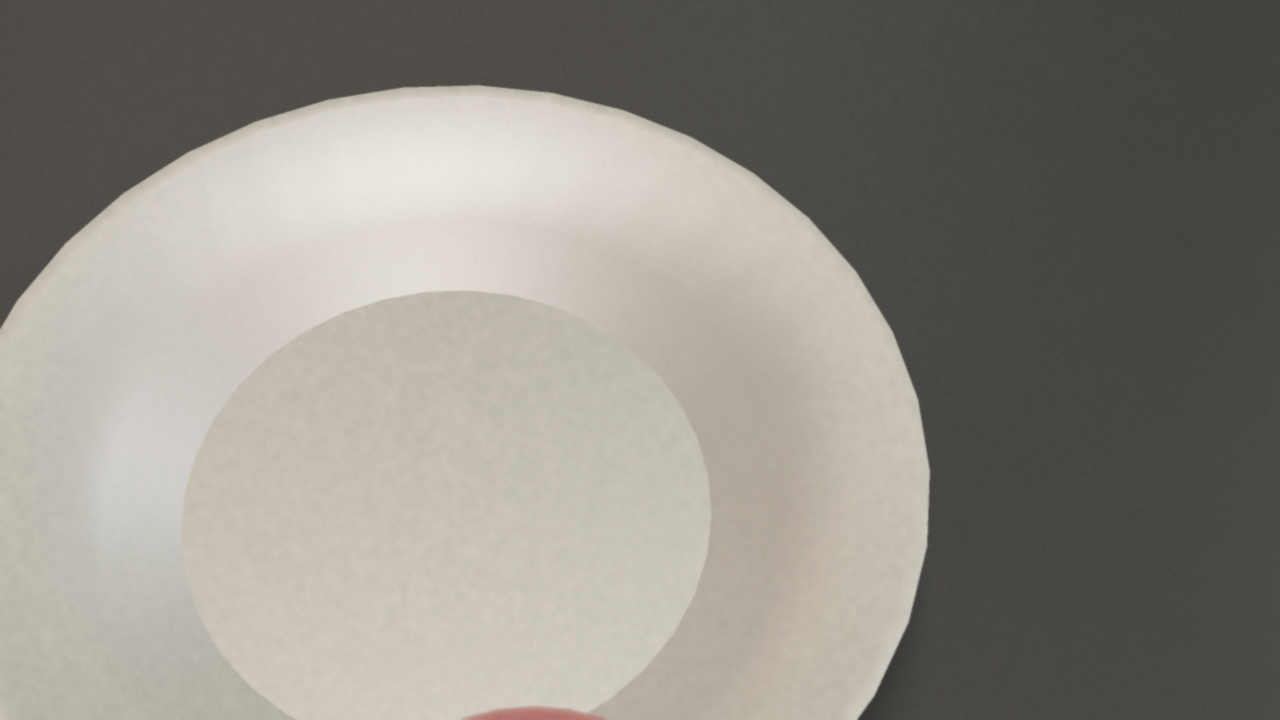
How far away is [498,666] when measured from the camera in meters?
0.328

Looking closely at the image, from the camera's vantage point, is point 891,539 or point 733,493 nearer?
point 891,539

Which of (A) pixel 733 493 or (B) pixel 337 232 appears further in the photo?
(B) pixel 337 232

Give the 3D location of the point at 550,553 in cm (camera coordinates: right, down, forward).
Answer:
(-1.6, 3.4, 34.0)

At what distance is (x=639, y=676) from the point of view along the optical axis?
1.074 ft

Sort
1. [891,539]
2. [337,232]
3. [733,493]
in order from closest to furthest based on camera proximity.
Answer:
[891,539], [733,493], [337,232]

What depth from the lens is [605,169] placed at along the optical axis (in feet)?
1.220

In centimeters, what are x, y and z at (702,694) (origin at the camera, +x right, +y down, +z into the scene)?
(1.0, 5.6, 32.0)

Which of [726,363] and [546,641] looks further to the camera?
[726,363]

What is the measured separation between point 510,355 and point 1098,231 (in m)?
0.123

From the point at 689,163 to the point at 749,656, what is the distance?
0.326 feet

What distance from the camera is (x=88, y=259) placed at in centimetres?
35.3

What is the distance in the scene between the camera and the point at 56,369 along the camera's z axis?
34.3 centimetres

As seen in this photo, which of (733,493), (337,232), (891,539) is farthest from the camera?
(337,232)

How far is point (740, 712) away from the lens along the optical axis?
0.314m

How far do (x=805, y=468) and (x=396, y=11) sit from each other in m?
0.147

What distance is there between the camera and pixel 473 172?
1.227 ft

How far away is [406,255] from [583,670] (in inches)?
3.65

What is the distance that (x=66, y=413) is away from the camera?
34.1 centimetres

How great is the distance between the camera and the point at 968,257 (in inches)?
15.10

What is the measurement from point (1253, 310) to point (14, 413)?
0.236 metres

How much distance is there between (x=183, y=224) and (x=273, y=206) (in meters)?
0.017

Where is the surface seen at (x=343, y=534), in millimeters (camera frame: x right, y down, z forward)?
(-53, 31, 341)
